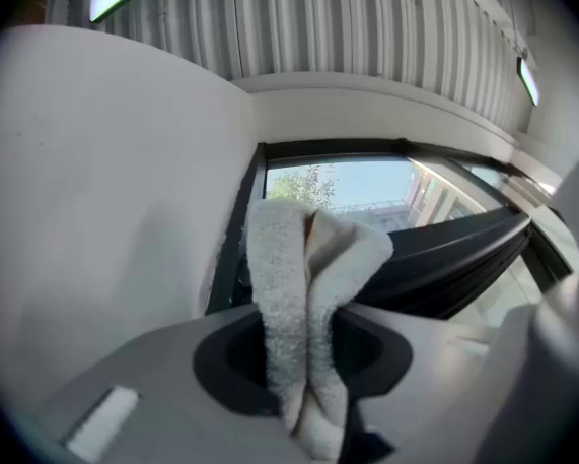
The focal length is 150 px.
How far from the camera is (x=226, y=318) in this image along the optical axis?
0.07m

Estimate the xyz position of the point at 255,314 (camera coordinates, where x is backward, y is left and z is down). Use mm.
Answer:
(-79, 19, 46)

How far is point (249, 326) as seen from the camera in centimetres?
7.1

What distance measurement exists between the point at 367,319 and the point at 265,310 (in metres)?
0.06

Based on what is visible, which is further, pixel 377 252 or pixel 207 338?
pixel 377 252

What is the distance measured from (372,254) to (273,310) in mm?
74

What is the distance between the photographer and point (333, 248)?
0.326ft

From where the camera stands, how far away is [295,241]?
0.09 m

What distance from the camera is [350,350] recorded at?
0.225 feet

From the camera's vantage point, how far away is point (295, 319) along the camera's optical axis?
7.8cm

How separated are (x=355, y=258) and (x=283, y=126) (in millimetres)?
842

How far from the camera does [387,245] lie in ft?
0.33

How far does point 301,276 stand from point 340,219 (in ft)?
0.15

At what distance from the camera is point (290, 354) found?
0.08 metres

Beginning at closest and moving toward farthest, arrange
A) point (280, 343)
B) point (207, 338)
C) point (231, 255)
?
point (207, 338) → point (280, 343) → point (231, 255)

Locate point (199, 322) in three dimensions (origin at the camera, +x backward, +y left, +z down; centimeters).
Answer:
(-6.8, 4.8, 4.8)

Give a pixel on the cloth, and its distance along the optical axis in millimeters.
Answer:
(307,304), 84 millimeters

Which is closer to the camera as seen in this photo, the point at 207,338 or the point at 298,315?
the point at 207,338
